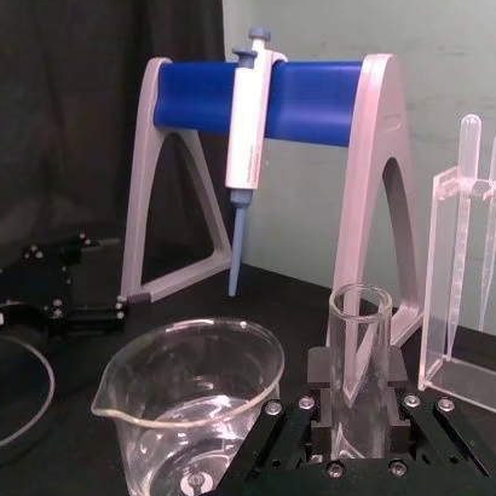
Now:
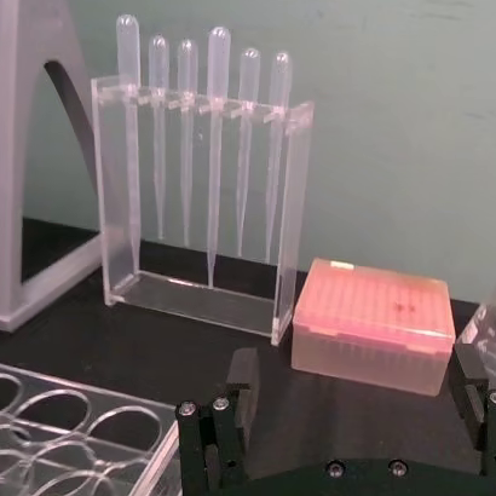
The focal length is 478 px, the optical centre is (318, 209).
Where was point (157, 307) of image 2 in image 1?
[473, 400]
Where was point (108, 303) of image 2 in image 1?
[420, 387]
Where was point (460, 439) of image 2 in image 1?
out of view
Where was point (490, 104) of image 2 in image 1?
out of view
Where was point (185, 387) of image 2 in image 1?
out of view
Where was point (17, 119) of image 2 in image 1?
[366, 214]
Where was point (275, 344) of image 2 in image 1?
out of view
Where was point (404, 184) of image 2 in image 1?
out of view
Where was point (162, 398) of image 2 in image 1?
out of view
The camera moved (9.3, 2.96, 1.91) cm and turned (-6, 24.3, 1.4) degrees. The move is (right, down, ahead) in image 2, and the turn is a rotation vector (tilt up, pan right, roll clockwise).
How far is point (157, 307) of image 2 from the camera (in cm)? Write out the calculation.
In image 1: (473, 400)
Lens distortion: small
With the camera's turn undone = (473, 400) rotated by (6, -24.3, -1.4) degrees = (267, 336)
Disparity in x = 267 - 157 = 110 px
Pixels from centre = 267 - 318 = -51 px
Depth = (focal length * move right - pixels from centre * move ahead) / disparity = (478 * 9.3 - (-51) * 1.91) / 110 = (4445.4 - (-97.41)) / 110 = 4542.81 / 110 = 41.3 cm
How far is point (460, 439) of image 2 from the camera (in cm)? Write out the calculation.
In image 1: out of view, so can't triangulate
Depth: about 32.3 cm
